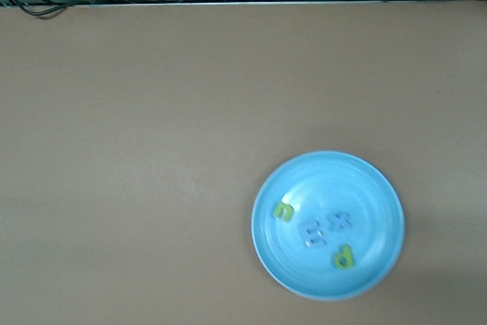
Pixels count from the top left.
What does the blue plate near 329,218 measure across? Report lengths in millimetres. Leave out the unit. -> 200
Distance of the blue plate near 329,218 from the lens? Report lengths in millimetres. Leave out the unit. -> 494
